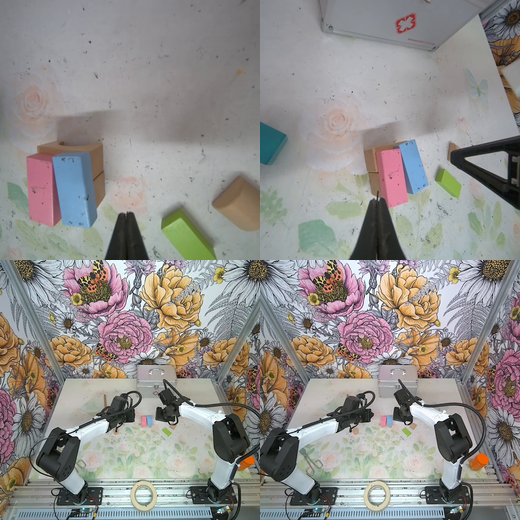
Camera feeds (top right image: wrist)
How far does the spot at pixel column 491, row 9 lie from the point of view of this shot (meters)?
0.568
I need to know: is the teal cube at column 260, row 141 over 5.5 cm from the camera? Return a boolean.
True
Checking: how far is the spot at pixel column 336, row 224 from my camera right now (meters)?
0.174
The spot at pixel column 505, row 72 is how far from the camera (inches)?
6.1
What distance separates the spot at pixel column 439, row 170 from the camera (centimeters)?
27.8
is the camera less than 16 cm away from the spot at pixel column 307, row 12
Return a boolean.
False
